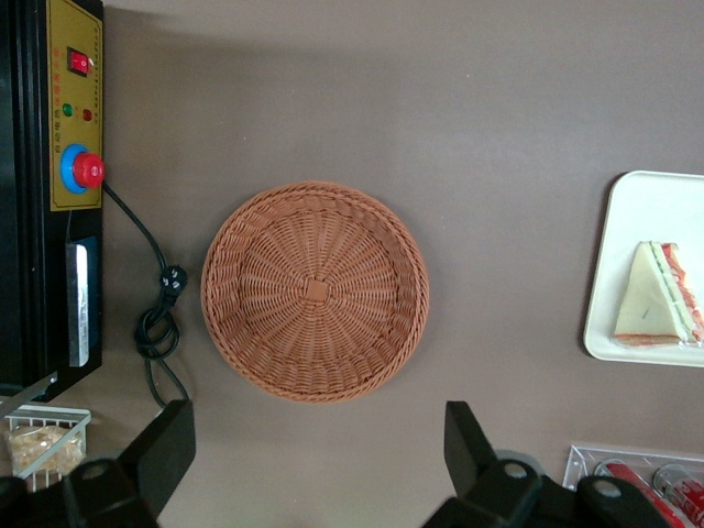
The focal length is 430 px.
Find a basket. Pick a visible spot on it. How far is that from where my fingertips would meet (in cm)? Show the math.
Where the fingertips would meet: pixel (323, 406), depth ≈ 16.3 cm
Basket: pixel (314, 288), depth ≈ 58.4 cm
Ahead = object depth − fingertip depth = 58.4 − 16.3 = 42.1 cm
Right of the fingertips ≈ -4.4 cm
Down from the fingertips ≈ -2.7 cm
Total distance = √(ahead² + right² + down²) = √(42.1² + (-4.4)² + (-2.7)²) = 42.4 cm
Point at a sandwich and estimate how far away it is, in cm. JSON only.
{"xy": [658, 314], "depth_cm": 53.1}
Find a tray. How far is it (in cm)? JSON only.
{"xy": [653, 206], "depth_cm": 57.2}
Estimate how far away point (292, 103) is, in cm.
55.4
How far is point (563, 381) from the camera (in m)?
0.625
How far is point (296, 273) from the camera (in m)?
0.581
